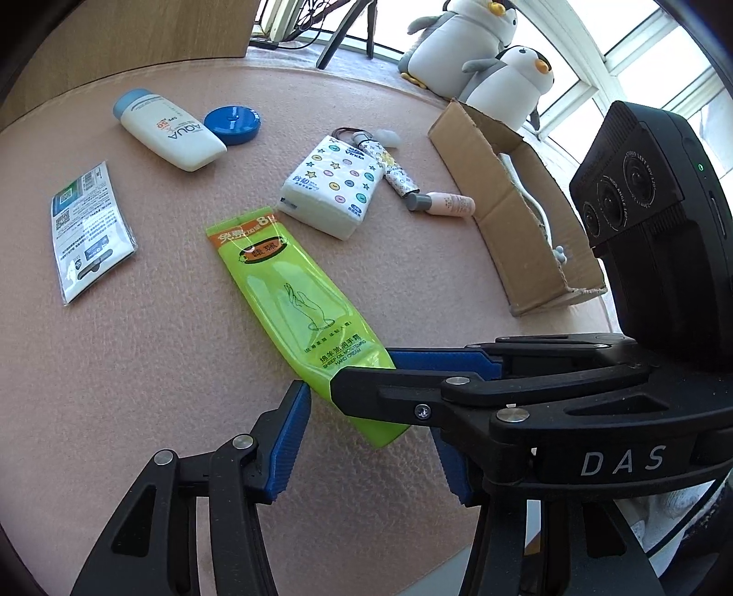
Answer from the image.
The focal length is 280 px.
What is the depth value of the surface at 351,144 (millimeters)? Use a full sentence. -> Relative to the camera, the surface at 351,144 sits at a depth of 258 millimeters.
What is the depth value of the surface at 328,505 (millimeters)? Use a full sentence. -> Relative to the camera, the surface at 328,505 sits at a depth of 138 millimeters.
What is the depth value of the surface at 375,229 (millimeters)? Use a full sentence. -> Relative to the camera, the surface at 375,229 sits at a depth of 227 millimeters.
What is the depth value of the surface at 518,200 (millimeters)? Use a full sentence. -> Relative to the camera, the surface at 518,200 sits at a depth of 237 millimeters.
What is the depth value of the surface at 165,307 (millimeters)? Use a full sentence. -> Relative to the camera, the surface at 165,307 sits at a depth of 138 millimeters.
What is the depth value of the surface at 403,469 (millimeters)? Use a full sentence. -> Relative to the camera, the surface at 403,469 sits at a depth of 165 millimeters.
